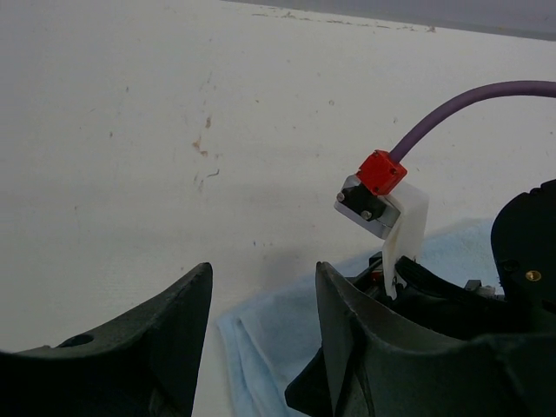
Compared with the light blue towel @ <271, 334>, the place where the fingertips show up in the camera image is higher.
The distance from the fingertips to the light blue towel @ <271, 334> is 0.21 metres.
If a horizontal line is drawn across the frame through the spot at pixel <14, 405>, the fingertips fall above it.
